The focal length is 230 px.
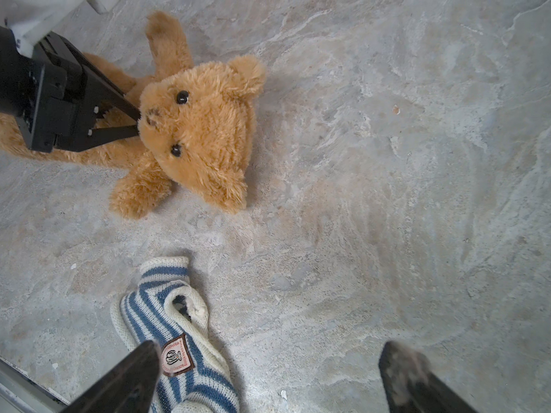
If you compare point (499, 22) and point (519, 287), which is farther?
point (499, 22)

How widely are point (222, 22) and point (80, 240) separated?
1.227 feet

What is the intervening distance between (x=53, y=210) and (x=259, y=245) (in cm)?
32.6

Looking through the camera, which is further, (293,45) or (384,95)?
(293,45)

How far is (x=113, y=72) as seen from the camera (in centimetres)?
26.0

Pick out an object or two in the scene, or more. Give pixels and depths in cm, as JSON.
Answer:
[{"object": "teddy bear", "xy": [204, 136], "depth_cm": 21.5}]

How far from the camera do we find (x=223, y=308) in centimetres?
24.1

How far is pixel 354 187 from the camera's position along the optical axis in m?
0.258

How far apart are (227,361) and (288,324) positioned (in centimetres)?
7.1

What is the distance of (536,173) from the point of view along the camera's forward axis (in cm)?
23.1

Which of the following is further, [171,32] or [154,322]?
[171,32]

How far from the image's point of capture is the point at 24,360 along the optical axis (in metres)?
0.266

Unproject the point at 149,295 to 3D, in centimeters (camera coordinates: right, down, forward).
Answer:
(-12.7, 8.4, 22.4)

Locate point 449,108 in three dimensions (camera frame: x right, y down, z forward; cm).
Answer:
(18.7, -9.7, 26.7)

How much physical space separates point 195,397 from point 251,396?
2.06 inches

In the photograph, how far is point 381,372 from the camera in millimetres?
90

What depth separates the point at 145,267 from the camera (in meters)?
0.244

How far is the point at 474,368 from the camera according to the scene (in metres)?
0.190
